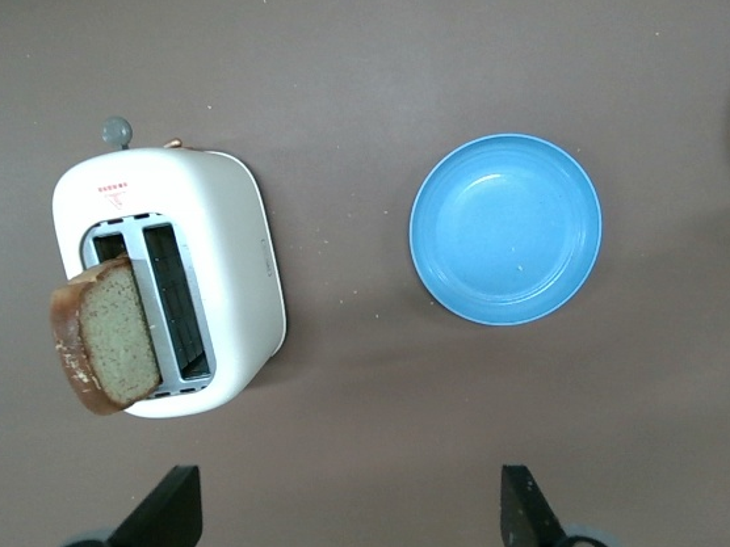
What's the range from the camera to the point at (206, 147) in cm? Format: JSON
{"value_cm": 54.8}

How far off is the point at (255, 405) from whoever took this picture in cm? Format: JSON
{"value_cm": 59.8}

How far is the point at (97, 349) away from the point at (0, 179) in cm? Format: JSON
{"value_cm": 33.4}

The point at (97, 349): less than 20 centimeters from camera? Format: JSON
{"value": false}

